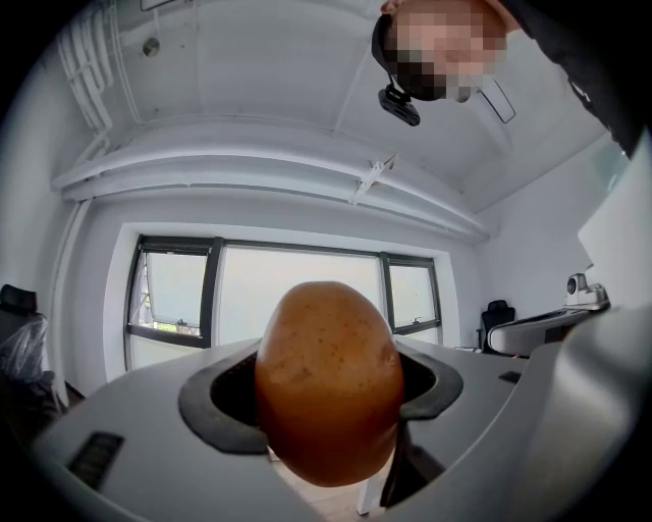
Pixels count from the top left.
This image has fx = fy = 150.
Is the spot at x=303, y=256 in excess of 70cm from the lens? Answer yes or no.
Yes.
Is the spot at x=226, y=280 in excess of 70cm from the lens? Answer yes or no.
Yes.
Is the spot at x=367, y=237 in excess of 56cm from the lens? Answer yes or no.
Yes.
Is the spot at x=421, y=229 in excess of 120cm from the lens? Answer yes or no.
Yes.
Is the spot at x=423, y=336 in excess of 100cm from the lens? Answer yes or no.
Yes.
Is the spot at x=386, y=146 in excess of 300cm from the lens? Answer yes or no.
No.
